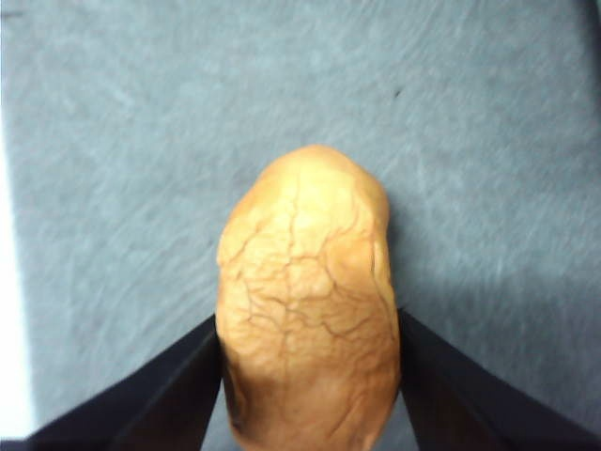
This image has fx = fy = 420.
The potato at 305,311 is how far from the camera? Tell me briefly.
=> Seen from the camera, the potato at 305,311 lies at a depth of 98 mm.
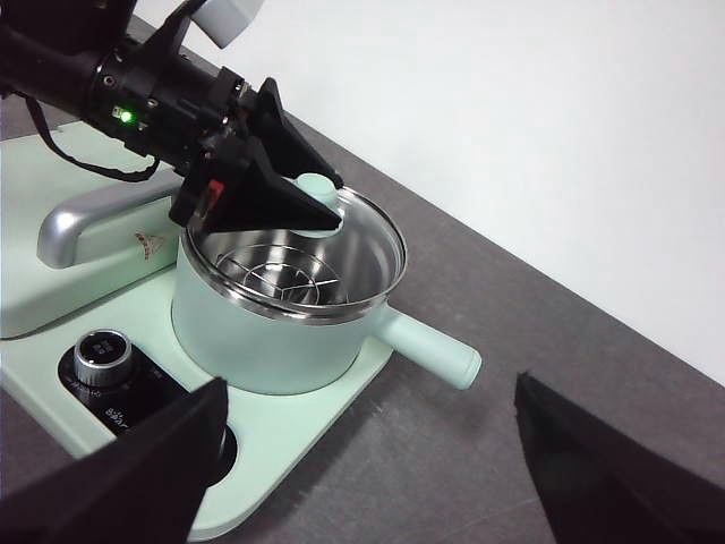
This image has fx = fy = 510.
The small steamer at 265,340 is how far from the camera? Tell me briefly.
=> Seen from the camera, the small steamer at 265,340 lies at a depth of 327 mm.
